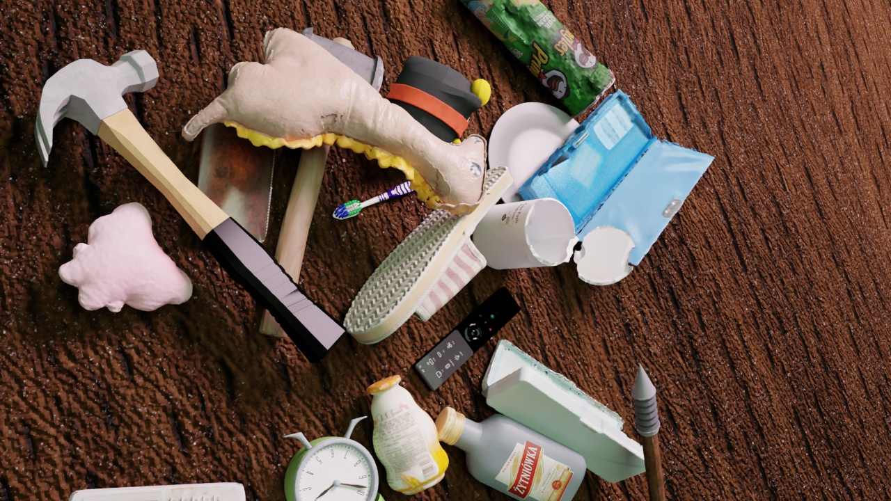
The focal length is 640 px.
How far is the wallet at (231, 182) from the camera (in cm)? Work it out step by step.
Opposite edges: (208, 126), (263, 241)
Physical size parallel to the image plane: about 12.5 cm
Size in the image = sqrt((263 - 208)^2 + (241 - 126)^2) = 127 px
Distance from the camera = focal length * physical size / size in the image = 640 * 12.5 / 127 = 63.0 cm
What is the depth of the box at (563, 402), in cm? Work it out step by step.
Opposite edges: (488, 367), (645, 468)
Physical size parallel to the image plane: about 21.1 cm
Size in the image = sqrt((645 - 488)^2 + (468 - 367)^2) = 187 px
Distance from the camera = focal length * physical size / size in the image = 640 * 21.1 / 187 = 72.2 cm
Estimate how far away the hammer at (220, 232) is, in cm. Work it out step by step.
Opposite edges: (100, 63), (308, 358)
Physical size parallel to the image plane: about 32.1 cm
Size in the image = sqrt((308 - 100)^2 + (358 - 63)^2) = 361 px
Distance from the camera = focal length * physical size / size in the image = 640 * 32.1 / 361 = 56.9 cm
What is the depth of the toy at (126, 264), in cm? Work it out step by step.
Opposite edges: (118, 206), (179, 304)
Physical size parallel to the image plane: about 10.0 cm
Size in the image = sqrt((179 - 118)^2 + (304 - 206)^2) = 115 px
Distance from the camera = focal length * physical size / size in the image = 640 * 10.0 / 115 = 55.7 cm
